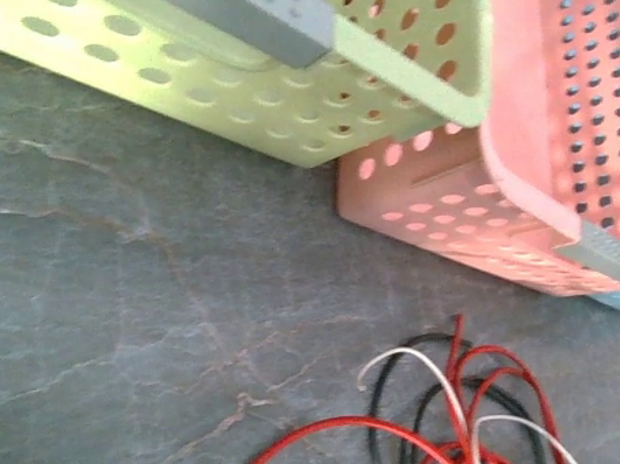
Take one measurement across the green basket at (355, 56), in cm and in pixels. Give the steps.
True span ≈ 13.3 cm
Edges: (41, 66), (489, 66)
Apparent span = 489 - 41 = 448 px
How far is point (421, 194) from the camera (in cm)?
19.9
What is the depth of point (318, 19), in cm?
12.0
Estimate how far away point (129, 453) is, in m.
0.158
